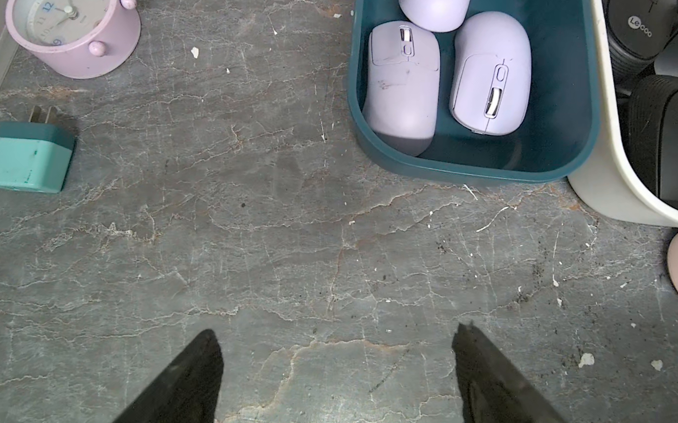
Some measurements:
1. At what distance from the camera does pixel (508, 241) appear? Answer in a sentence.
The depth is 10.3 inches.
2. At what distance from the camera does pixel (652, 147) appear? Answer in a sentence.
The depth is 8.7 inches.
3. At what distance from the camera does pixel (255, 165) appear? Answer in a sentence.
The depth is 10.4 inches.
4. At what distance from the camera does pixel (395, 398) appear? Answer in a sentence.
The depth is 9.6 inches.
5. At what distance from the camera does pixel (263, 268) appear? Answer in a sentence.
The depth is 9.9 inches.
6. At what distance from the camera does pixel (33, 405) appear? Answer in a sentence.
The depth is 9.3 inches.
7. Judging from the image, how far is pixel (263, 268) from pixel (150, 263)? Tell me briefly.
roughly 3.3 inches
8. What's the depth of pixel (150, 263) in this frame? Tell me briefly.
Maybe 9.9 inches.
